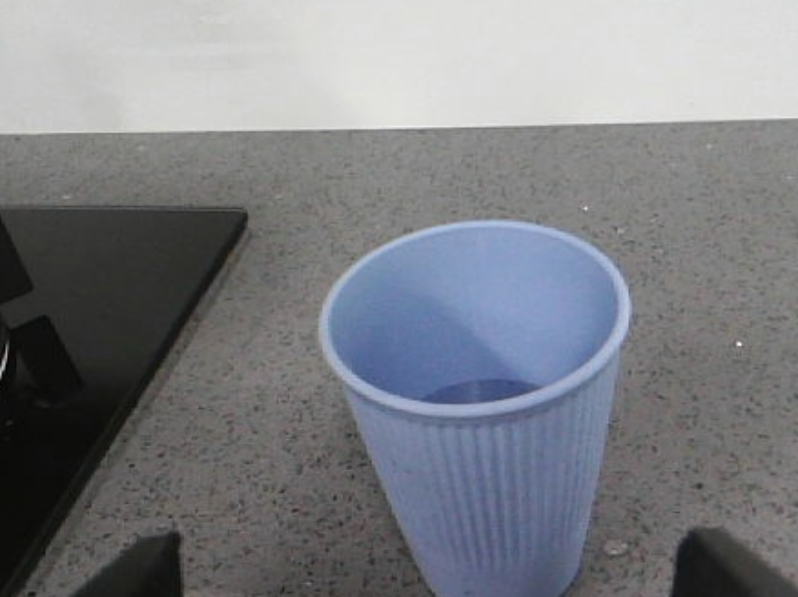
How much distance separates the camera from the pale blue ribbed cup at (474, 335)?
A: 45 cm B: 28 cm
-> B
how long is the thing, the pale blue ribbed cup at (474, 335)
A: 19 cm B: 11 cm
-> B
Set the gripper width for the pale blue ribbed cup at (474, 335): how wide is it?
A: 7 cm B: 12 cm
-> A
